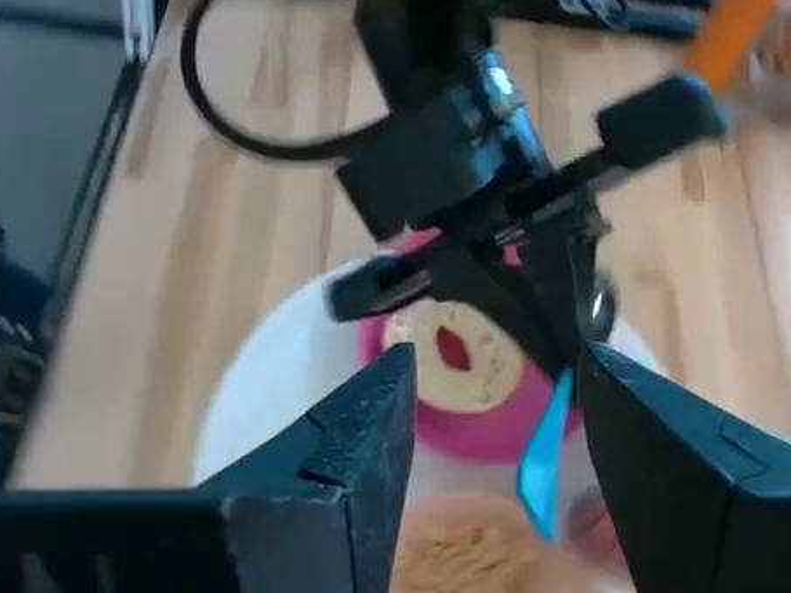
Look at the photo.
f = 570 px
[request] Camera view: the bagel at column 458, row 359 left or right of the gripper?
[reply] Left
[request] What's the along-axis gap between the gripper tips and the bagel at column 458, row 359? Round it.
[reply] Around 29 cm
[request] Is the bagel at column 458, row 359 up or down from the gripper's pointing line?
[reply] Down
